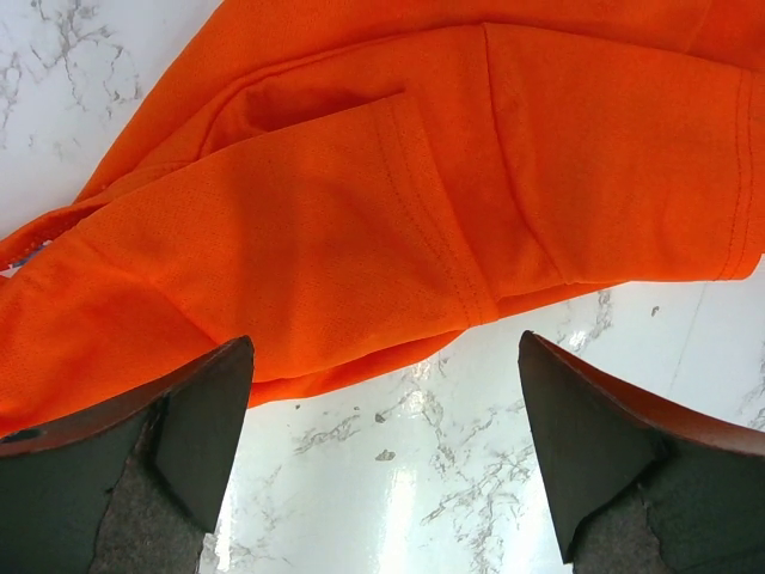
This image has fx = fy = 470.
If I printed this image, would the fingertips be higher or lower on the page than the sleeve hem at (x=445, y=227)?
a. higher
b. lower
b. lower
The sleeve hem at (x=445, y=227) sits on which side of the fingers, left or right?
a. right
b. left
a. right
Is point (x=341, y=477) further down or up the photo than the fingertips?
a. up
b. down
b. down
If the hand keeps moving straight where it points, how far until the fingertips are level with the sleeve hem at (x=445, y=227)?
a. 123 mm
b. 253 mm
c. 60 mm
c. 60 mm
